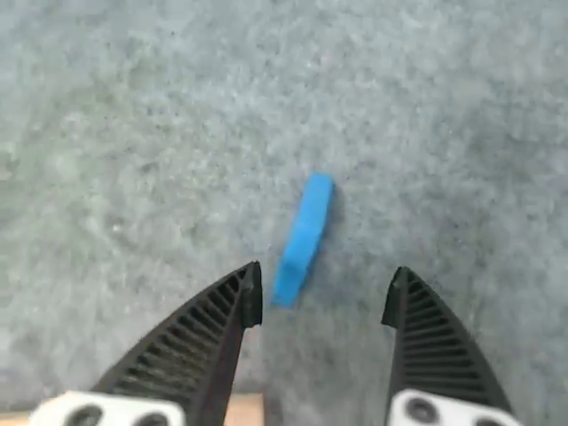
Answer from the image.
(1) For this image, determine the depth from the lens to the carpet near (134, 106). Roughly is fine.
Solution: Maybe 15 centimeters.
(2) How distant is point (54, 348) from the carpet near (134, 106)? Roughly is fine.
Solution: 9 centimeters
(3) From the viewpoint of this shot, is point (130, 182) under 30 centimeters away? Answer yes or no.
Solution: yes
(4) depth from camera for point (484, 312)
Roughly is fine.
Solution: It's about 14 centimeters away.
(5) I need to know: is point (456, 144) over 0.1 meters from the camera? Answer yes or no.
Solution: yes
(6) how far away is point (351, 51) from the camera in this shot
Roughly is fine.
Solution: 16 centimeters.
